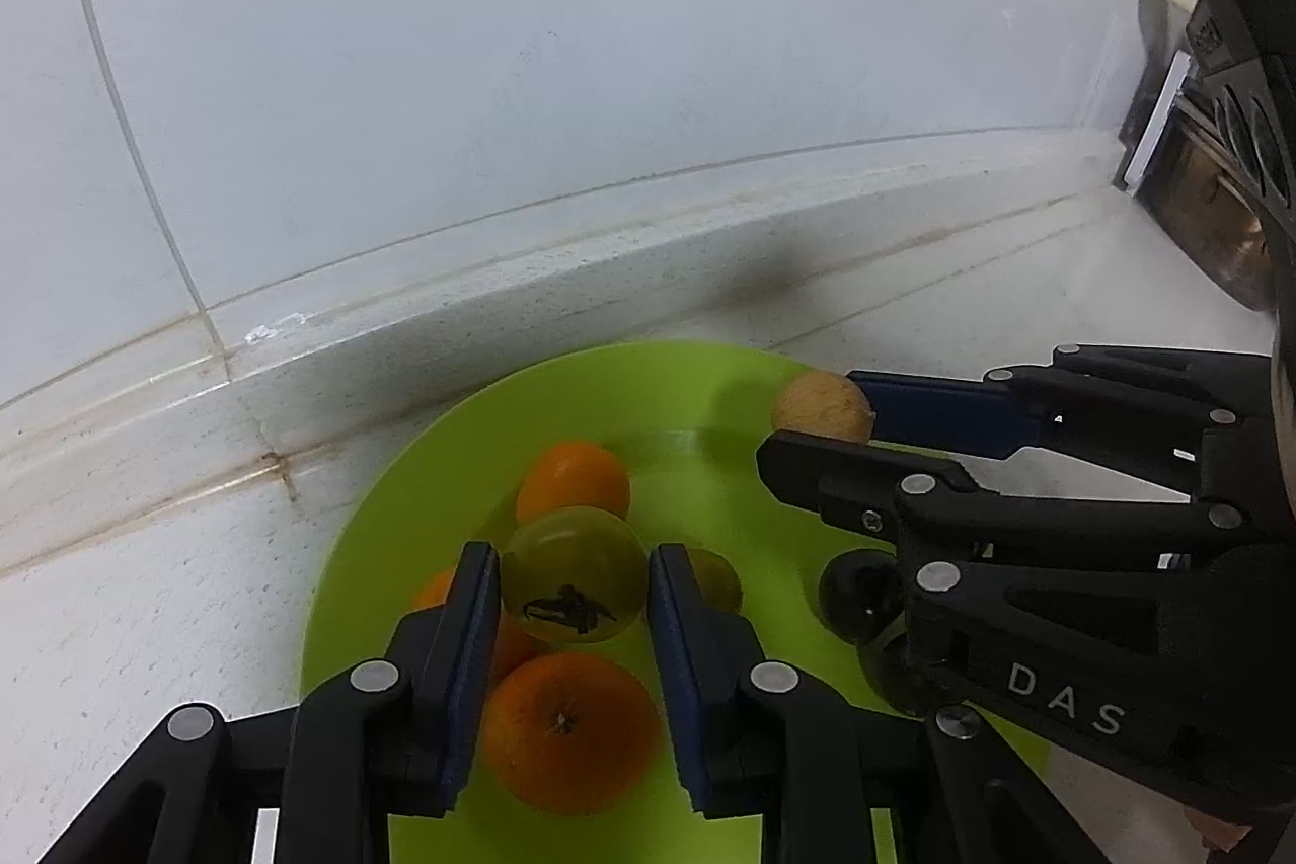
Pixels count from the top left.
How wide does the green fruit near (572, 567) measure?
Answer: 2.7 cm
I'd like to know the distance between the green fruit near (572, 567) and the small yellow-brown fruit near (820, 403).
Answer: 8.7 cm
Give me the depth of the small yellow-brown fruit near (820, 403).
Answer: 15.7 cm
